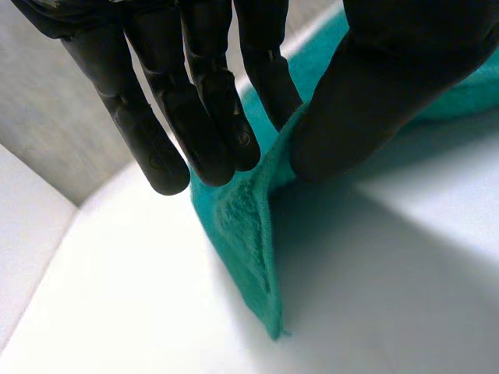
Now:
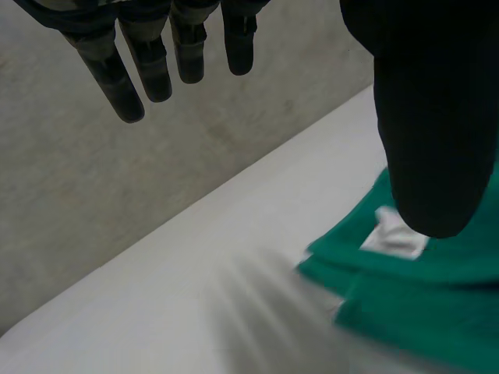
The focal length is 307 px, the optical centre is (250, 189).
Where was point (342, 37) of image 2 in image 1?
out of view
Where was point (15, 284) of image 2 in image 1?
[87, 155]
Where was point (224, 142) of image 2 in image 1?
out of view
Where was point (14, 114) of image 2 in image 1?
out of view
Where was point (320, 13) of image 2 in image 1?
out of view
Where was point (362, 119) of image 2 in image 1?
out of view
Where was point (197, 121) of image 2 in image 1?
out of view
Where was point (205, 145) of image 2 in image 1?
out of view
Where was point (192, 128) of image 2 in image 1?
out of view
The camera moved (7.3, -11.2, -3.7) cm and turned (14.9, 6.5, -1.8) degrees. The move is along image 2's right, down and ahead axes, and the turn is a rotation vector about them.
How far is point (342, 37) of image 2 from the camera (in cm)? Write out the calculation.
Match in image 1: out of view, so can't triangulate
Estimated depth ≈ 75.4 cm
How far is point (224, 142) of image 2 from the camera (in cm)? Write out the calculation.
Match in image 1: out of view, so can't triangulate
Estimated depth ≈ 68.8 cm
